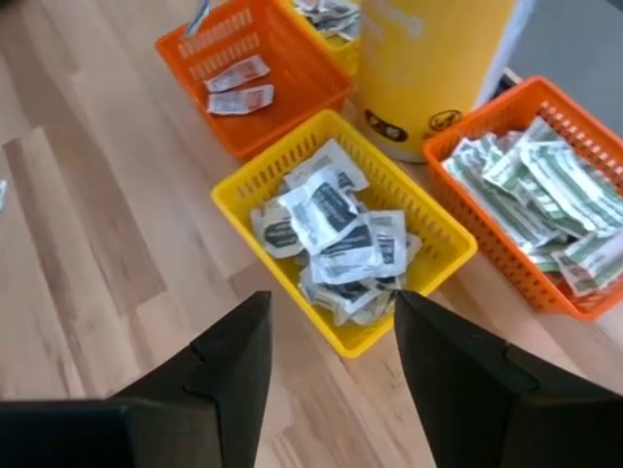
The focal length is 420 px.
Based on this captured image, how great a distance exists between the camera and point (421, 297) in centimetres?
10.1

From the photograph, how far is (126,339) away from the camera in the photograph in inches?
12.65

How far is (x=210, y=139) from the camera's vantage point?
0.39 metres

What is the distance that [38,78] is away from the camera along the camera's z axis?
0.44 m

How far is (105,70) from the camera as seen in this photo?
43.6 centimetres

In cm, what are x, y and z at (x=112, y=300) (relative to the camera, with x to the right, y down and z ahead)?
(-16.2, 5.4, 33.5)

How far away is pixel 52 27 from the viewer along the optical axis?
46.8 centimetres

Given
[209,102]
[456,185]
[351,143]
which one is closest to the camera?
[456,185]

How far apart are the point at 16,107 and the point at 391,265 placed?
419 mm

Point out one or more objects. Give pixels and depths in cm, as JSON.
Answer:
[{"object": "orange basket", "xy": [563, 195], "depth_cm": 27.9}]

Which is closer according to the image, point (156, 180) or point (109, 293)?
point (109, 293)

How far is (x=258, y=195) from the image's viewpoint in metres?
0.33

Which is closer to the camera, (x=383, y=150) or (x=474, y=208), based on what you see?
(x=474, y=208)

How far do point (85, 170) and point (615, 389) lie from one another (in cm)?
45.9

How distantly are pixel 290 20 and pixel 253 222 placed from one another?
0.18 m

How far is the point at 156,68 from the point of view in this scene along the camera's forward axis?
1.413ft

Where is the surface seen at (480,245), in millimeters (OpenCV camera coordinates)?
(127, 8, 318)

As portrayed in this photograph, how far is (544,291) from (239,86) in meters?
0.31
